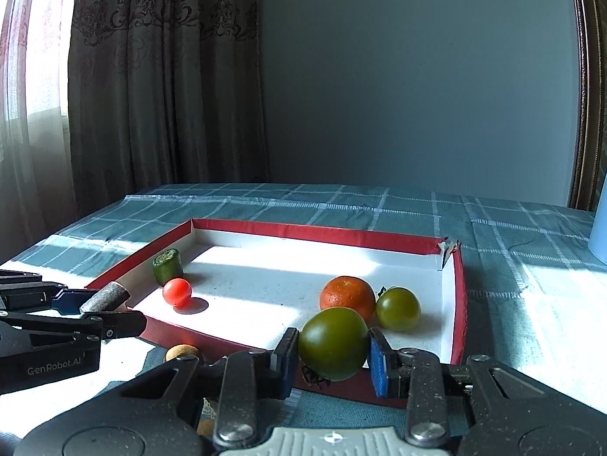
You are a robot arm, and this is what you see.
### Width across the small green tomato near (398, 309), please. Answer in a sentence.
My estimate is 3.6 cm.

### How far does the large green tomato near (333, 343) sit from the red tomato near (177, 292)? Tell me briefly.
20.0 cm or so.

### quick check: the red tomato near (177, 292) or the red-rimmed white tray closer to cam? Answer in a sentence.
It's the red tomato.

### Let me know the depth of the small green tomato near (398, 309). Tell me briefly.
Roughly 24.1 cm.

### Can you tell how far the large green tomato near (333, 343) is from the camera? Answer in a sentence.
It's 12.8 cm away.

